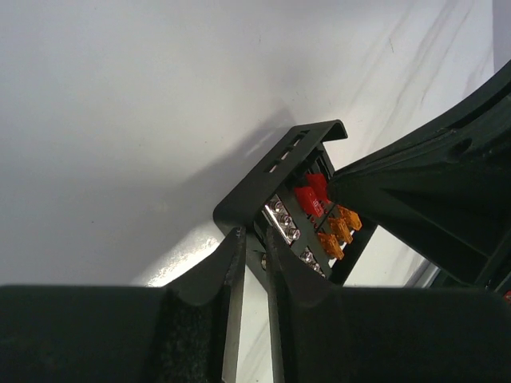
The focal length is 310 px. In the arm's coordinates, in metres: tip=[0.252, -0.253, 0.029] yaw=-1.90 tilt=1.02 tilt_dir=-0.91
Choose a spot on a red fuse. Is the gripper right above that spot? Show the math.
Red fuse: at (307, 199)
Going straight down, the gripper lands at: (220, 225)
Error right in the image ≈ 0.038 m
Error up in the image ≈ 0.012 m
Image right, in the arm's axes = (cos(yaw), sin(yaw)) = (cos(-1.90), sin(-1.90)) = (-0.323, -0.946)
Image up, in the arm's axes = (-sin(yaw), cos(yaw)) = (0.946, -0.323)
Move = error right × image right + error up × image up = 0.038 × (-0.323, -0.946) + 0.012 × (0.946, -0.323) = (-0.001, -0.040) m
Goal = tip + move = (0.252, -0.253) + (-0.001, -0.040) = (0.251, -0.293) m
Length of the move = √((-0.001)² + (-0.040)²) = 0.040 m
Lined up (within 0.02 m)? 0.040 ≥ 0.02, so no
